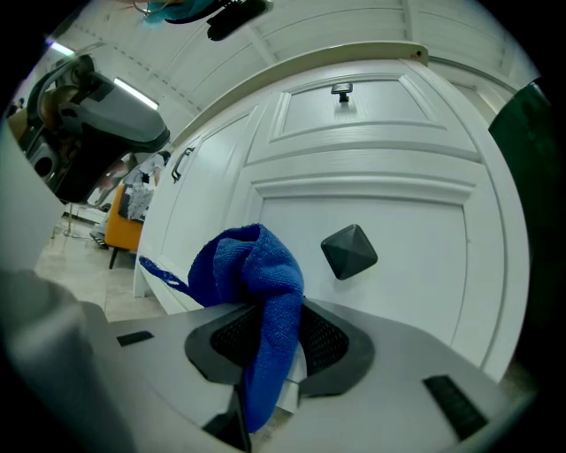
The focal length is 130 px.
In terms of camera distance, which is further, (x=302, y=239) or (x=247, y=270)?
(x=302, y=239)

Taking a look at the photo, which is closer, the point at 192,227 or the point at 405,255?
the point at 405,255

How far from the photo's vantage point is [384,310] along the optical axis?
0.076 meters

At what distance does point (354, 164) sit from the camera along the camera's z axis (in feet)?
0.349

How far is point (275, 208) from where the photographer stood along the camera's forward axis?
138 millimetres

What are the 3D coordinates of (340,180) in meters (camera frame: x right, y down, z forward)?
(0.051, -0.045, 0.109)

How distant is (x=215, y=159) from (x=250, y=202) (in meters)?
0.182

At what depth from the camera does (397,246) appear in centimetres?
8.2

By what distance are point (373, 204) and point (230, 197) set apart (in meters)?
0.166

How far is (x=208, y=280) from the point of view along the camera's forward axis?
10.1cm

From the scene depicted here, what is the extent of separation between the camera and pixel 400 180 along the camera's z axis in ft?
0.280

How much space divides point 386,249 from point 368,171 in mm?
67

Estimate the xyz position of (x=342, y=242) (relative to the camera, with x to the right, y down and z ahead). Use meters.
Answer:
(0.039, 0.008, 0.084)

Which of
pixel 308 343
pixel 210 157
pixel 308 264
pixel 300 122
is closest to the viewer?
pixel 308 343

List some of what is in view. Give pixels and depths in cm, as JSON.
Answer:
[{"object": "cloth", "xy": [252, 275], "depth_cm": 8.3}]

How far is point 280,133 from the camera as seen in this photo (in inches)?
6.53

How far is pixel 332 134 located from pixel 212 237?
193mm

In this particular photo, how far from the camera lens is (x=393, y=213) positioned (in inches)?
3.46
